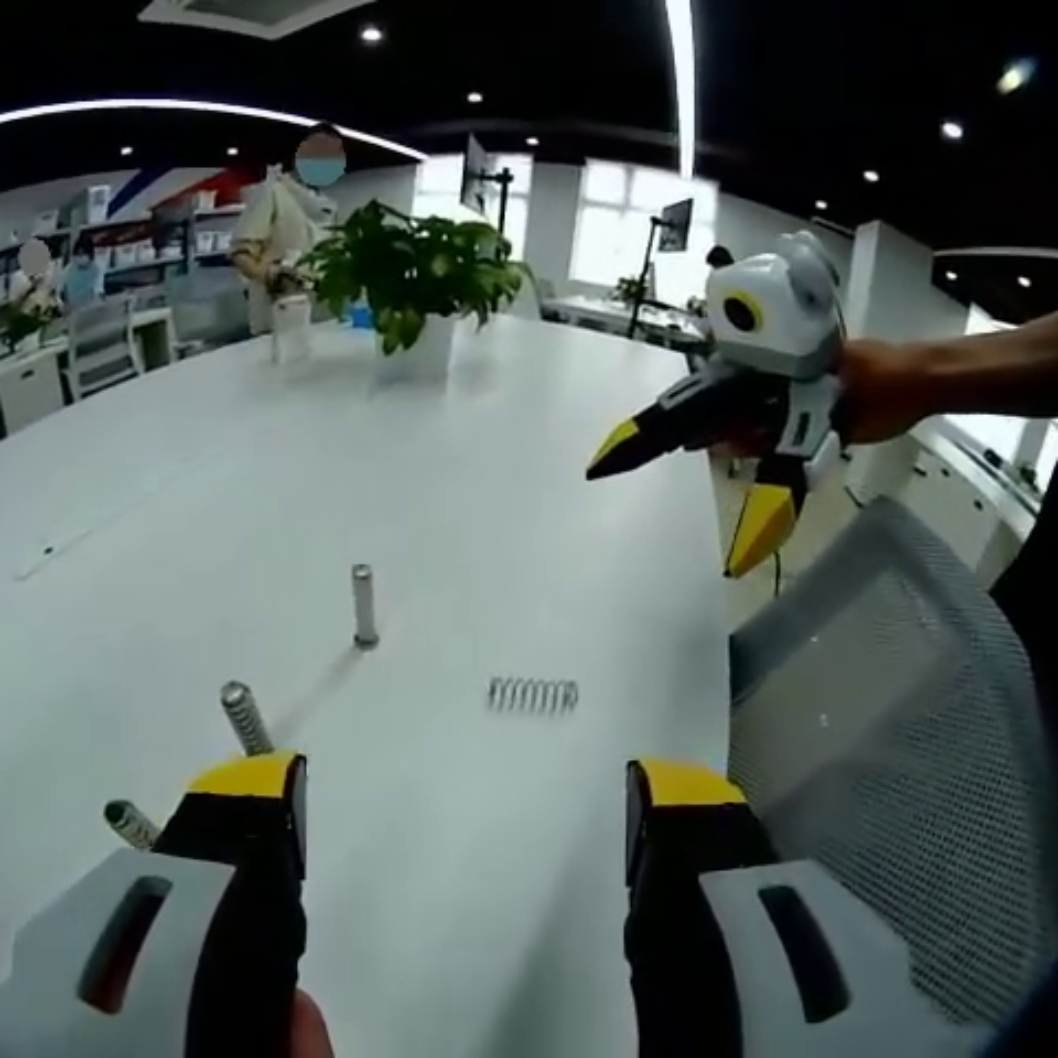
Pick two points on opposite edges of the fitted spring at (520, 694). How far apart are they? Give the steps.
True size ≈ 5.4 cm
Endpoints: (487, 693), (576, 697)
Size in pixels = √((576 - 487)² + (697 - 693)²) = 89 px
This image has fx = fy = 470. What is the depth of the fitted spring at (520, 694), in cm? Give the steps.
Depth = focal length · true size / size in pixels = 470 · 5.4 / 89 = 28.5 cm
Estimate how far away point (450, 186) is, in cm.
469.7
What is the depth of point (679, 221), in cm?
198.4
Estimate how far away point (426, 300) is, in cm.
68.5
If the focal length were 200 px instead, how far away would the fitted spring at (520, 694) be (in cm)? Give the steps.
Depth = focal length · true size / size in pixels = 200 · 5.4 / 89 = 12.1 cm
